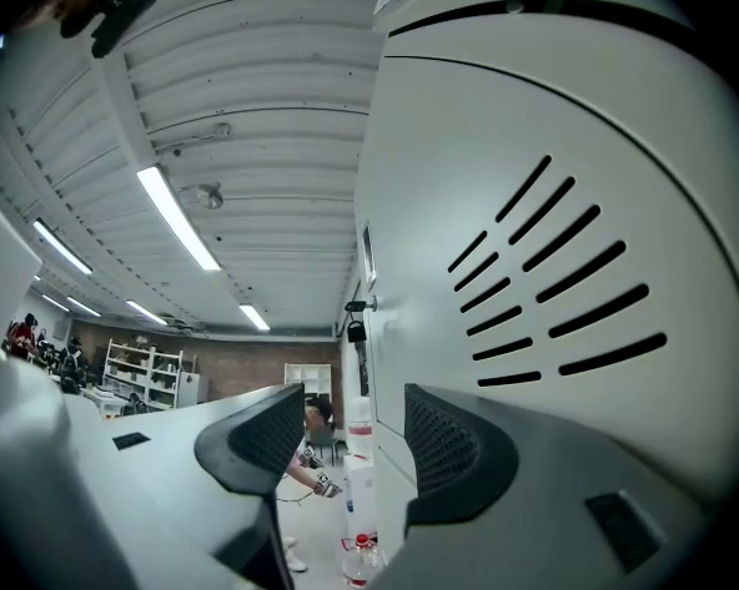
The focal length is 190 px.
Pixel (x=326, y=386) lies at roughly 401.2 centimeters from the camera.
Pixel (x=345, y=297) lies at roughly 321.5 centimeters from the camera.
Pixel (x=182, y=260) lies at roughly 183.9 centimeters from the camera.
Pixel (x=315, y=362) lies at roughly 424.8 centimeters from the camera.
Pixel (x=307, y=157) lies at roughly 116.4 centimeters from the camera.
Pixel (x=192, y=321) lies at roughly 336.8 centimeters from the camera.
